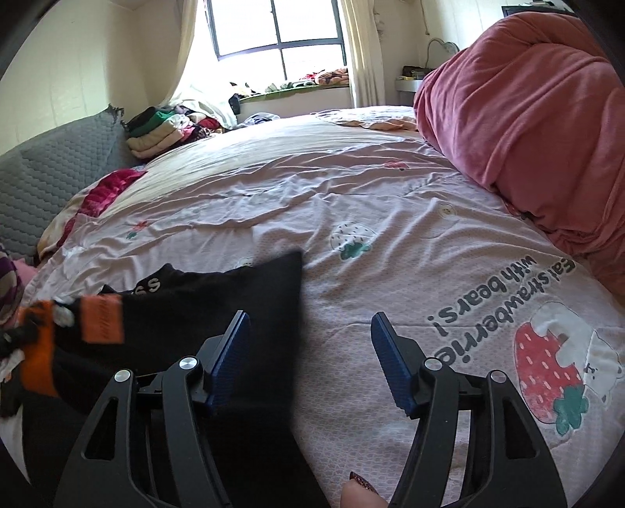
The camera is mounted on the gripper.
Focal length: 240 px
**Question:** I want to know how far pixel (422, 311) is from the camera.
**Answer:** 18.8cm

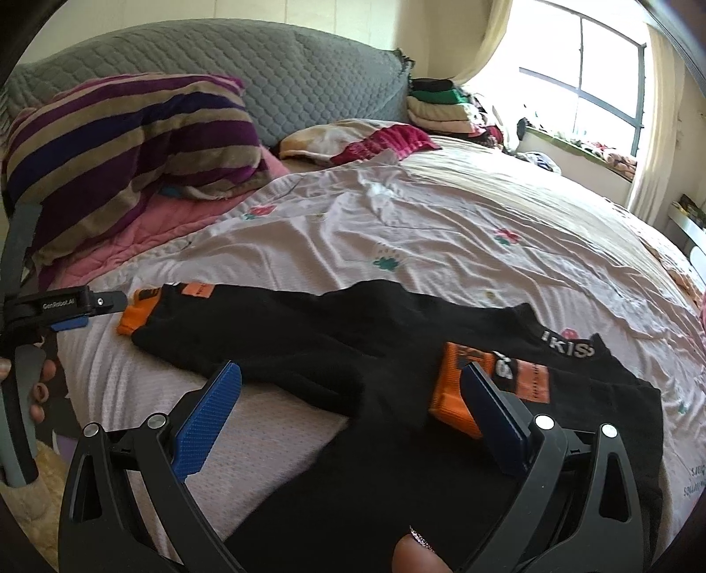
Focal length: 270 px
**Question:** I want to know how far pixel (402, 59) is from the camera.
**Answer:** 132.1cm

